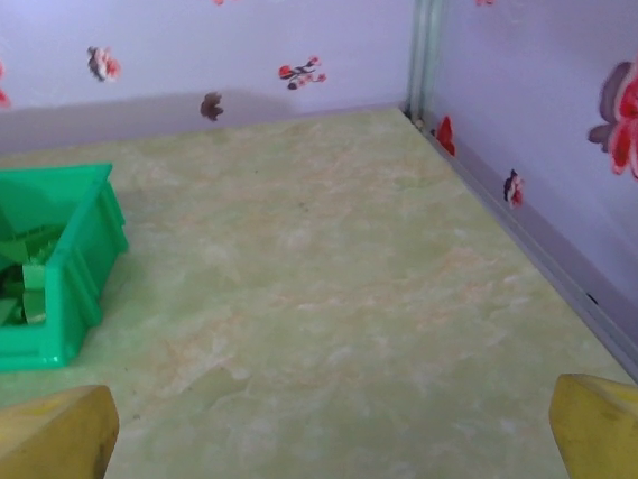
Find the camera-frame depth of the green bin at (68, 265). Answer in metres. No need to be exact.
It's about 0.30 m away.

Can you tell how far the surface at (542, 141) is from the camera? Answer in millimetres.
About 448 mm from the camera.

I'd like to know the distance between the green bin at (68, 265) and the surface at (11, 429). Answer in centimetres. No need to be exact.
Estimated: 26 cm.

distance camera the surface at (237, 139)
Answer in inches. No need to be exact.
Depth: 23 in.

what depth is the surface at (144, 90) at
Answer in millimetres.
596 mm from the camera.

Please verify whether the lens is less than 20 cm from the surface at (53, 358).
No.

